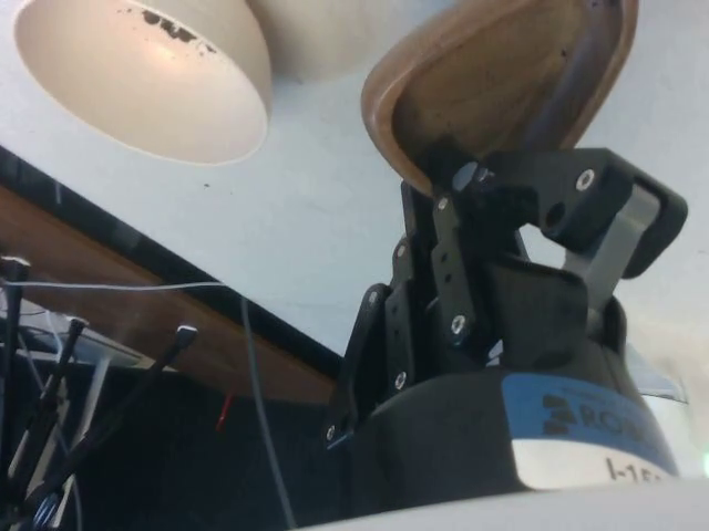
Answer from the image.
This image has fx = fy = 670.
Of the spot at (674,298) and the spot at (182,512), the more distant from the viewpoint is the spot at (182,512).
In the comparison between the spot at (156,316) and the spot at (48,324), the closer to the camera is the spot at (156,316).
In camera coordinates, the spot at (278,52) has a depth of thirty-five centimetres.
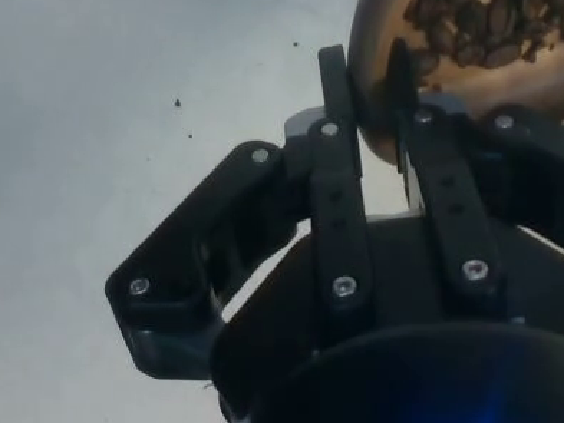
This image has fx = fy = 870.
Of the spot at (181,10) and the spot at (35,274), the more distant from the viewpoint is the spot at (35,274).
In the comparison between the spot at (335,22) and the spot at (43,333), the closer to the camera is the spot at (335,22).
In camera coordinates, the spot at (167,155) has a depth of forty-two centimetres.
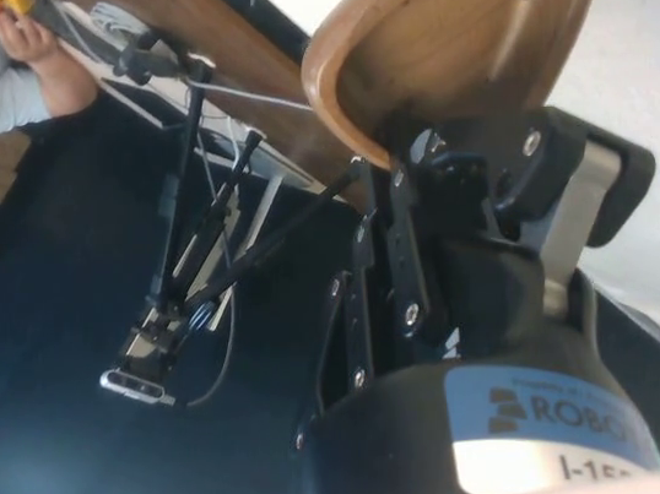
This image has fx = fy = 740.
Of the spot at (112,383) and the spot at (27,152), the more distant from the viewpoint is the spot at (27,152).
In the comparison between the spot at (291,79) and the spot at (88,370), the closer to the camera is the spot at (291,79).
In camera coordinates, the spot at (201,15) has a depth of eighty-one centimetres.
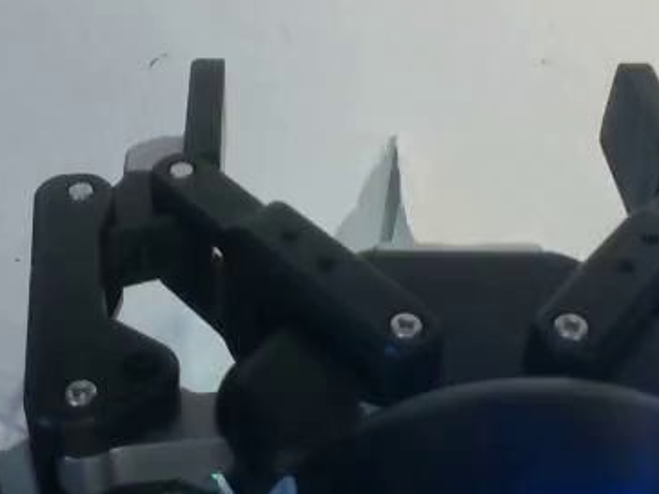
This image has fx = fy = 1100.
In camera coordinates, the spot at (438,104) has a depth of sixty-seven centimetres.
